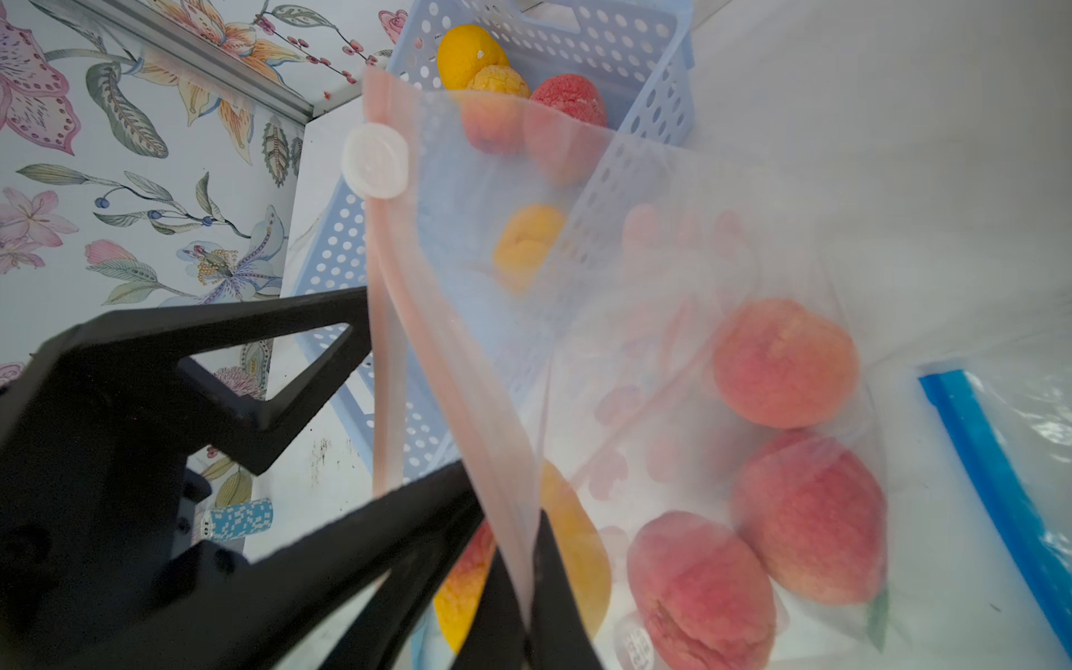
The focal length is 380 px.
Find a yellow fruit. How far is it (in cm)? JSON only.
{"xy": [470, 49], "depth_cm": 30.9}
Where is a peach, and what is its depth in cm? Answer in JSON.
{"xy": [809, 498], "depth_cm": 17.1}
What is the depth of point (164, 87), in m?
0.500
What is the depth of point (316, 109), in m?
0.630
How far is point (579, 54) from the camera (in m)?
0.299
